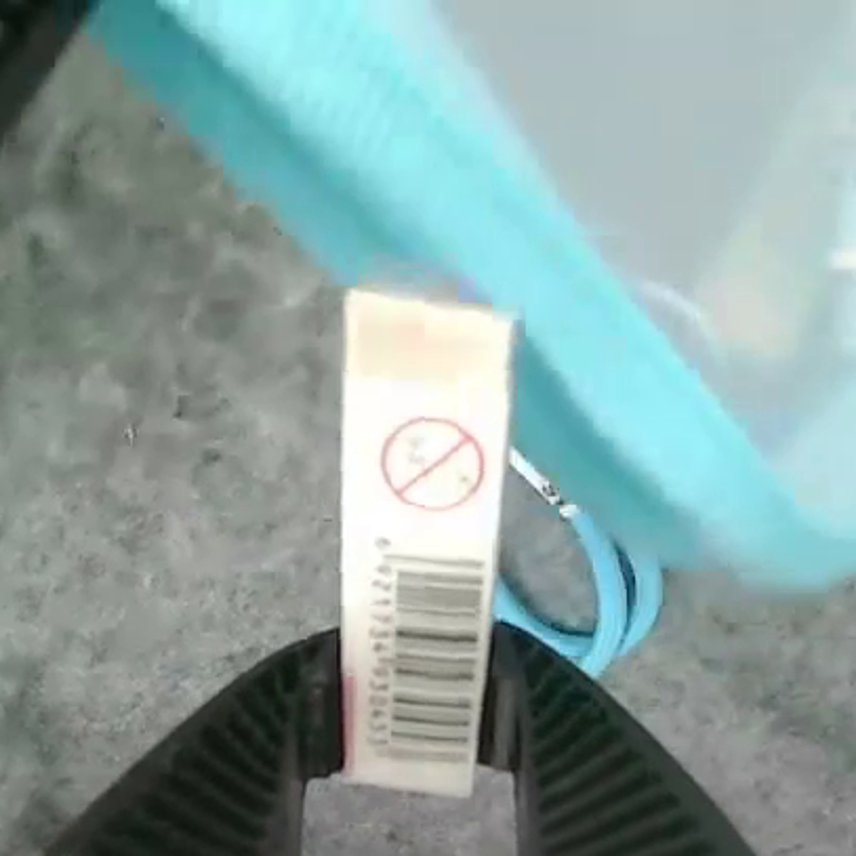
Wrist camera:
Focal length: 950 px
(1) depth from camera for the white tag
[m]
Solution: 0.105 metres.
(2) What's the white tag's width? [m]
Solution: 0.017 metres.
